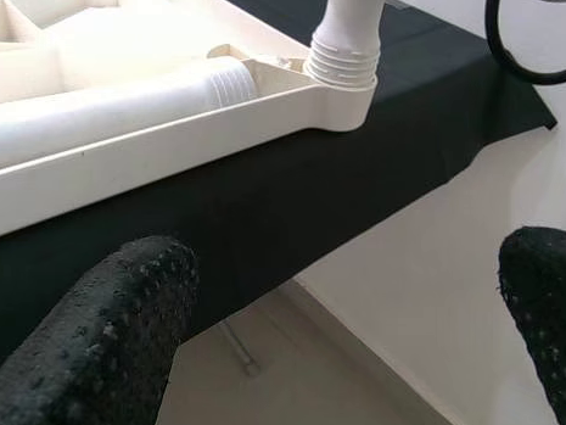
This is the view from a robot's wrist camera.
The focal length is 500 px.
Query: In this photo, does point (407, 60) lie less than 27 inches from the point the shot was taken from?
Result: yes
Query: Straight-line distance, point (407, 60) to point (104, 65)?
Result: around 11.2 inches
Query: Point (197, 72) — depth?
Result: around 12.0 inches
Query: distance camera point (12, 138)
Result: around 9.4 inches
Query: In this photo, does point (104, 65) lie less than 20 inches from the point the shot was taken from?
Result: yes
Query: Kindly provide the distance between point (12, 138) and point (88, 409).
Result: around 8.3 inches
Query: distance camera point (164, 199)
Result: around 11.0 inches
